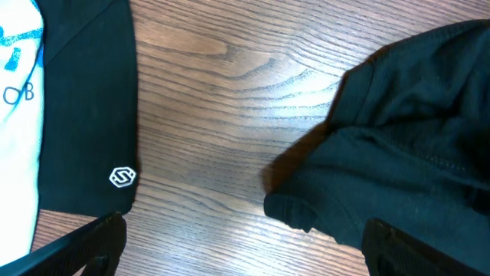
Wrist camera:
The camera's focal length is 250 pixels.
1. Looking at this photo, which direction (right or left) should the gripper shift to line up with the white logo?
Left.
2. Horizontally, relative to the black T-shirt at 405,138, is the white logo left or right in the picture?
Left.
